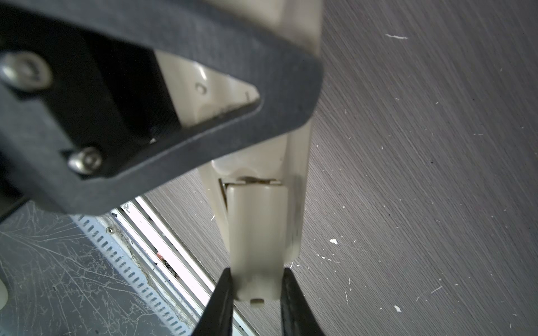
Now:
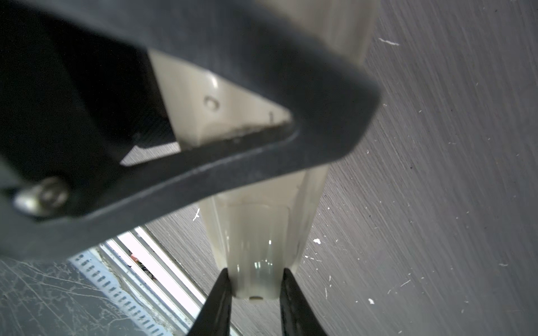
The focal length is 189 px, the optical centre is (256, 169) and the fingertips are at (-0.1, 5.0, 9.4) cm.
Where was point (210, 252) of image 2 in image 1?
[227, 252]
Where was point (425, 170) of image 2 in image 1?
[448, 165]
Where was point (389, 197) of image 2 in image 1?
[409, 194]
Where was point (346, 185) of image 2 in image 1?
[361, 182]
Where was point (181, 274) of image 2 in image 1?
[201, 273]
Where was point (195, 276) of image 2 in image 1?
[214, 274]
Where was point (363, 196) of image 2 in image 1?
[380, 193]
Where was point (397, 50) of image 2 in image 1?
[406, 43]
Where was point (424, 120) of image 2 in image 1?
[442, 111]
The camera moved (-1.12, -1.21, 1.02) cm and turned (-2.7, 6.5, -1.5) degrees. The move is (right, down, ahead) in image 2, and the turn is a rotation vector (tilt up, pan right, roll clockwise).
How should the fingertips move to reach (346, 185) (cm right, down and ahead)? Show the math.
In image 1: (361, 182)
Lens distortion: small
With the camera's turn undone = (361, 182) rotated by (2.7, -6.5, 1.5) degrees = (334, 175)
Shift in x = 334 - 346 = -12 px
Pixels from centre = 334 - 256 = 78 px
Depth = (focal length · move right - pixels from centre · move ahead) / shift = (189 · (-1.12) - 78 · 1.02) / (-12) = (-211.68 - 79.56) / (-12) = -291.24 / (-12) = 24.3 cm
Right of the camera ≈ 11.6 cm
Down from the camera ≈ 1.9 cm
Offset = (right, down, depth) - fingertips = (11.6, 1.9, 24.3) - (-0.1, 5.0, 9.4) = (11.7, -3.1, 14.9) cm
Is that point where the fingertips would close? no
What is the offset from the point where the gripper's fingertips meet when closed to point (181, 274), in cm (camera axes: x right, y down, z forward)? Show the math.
In image 1: (201, 273)
Lens distortion: small, but non-square pixels can throw off triangulation
Depth by eye ≈ 29.2 cm
Right of the camera ≈ -11.6 cm
Down from the camera ≈ 15.2 cm
Offset = (right, down, depth) - fingertips = (-11.6, 15.2, 29.2) - (-0.1, 5.0, 9.4) = (-11.5, 10.2, 19.8) cm
Is that point where the fingertips would close? no
